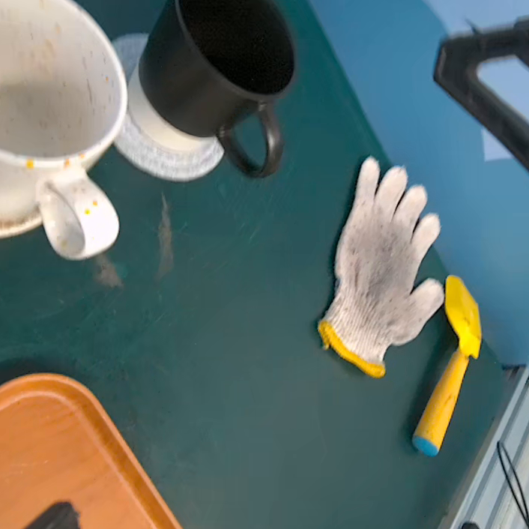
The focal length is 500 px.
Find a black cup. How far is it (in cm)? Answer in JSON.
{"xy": [227, 31], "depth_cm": 35.3}
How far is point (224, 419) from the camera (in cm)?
34.9
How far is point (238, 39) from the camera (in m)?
0.355
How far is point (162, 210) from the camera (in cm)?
36.0
